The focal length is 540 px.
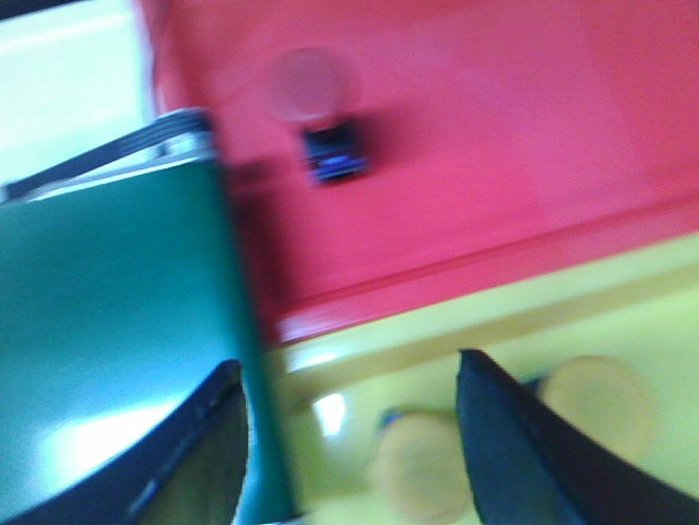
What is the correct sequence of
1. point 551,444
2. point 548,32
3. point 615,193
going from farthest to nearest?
point 548,32, point 615,193, point 551,444

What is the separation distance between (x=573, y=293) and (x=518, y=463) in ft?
0.616

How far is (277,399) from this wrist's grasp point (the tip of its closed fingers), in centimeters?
10.7

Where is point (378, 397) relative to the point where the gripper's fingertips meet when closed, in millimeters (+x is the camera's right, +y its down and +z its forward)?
(13, 42, 154)

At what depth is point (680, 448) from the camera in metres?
0.255

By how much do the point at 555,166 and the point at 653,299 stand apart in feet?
0.277

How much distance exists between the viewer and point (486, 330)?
0.257 m

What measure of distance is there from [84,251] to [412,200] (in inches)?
6.49

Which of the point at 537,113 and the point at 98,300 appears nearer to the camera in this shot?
the point at 98,300

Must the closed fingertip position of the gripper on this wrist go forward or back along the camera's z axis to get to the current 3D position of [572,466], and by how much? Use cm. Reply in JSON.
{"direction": "back", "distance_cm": 4.5}

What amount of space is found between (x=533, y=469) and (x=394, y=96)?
0.270 metres

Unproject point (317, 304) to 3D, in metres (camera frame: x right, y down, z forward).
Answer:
(-0.014, 0.026, 0.258)

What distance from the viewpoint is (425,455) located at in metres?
0.190

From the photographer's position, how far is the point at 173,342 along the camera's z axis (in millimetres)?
214

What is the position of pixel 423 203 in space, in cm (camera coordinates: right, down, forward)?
(4.3, -2.5, 29.7)

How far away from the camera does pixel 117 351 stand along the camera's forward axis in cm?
21.4

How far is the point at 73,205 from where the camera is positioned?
23.1 cm

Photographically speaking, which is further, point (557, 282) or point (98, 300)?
point (557, 282)

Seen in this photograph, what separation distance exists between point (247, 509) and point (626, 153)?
258 millimetres

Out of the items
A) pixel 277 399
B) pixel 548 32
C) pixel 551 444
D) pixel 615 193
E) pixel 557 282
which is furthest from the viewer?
pixel 548 32

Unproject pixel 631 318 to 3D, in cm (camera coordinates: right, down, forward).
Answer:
(14.3, 3.5, 27.2)

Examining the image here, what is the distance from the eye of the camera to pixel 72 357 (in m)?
0.215

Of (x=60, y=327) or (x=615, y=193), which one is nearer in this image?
(x=60, y=327)

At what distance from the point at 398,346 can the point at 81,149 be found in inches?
8.65

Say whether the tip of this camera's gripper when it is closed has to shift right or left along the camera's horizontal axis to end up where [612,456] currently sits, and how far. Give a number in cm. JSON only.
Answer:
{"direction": "right", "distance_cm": 3.3}

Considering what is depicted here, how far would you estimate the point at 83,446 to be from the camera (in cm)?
20.6

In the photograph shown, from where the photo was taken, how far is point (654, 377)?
264 millimetres
